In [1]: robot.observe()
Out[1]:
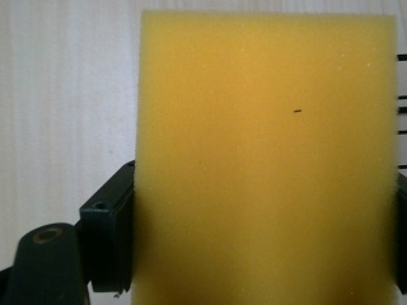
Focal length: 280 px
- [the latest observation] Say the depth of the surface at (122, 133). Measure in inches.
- around 7.4 inches
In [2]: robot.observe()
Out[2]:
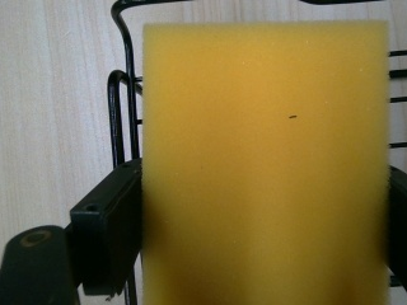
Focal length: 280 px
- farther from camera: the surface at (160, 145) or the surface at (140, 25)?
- the surface at (140, 25)
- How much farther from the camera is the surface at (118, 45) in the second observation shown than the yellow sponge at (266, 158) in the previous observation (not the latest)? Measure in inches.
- 3.2 inches
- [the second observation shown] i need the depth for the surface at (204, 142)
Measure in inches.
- around 2.8 inches
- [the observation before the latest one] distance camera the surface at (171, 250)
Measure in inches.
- around 2.9 inches
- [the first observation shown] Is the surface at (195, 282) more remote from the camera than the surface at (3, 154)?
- no
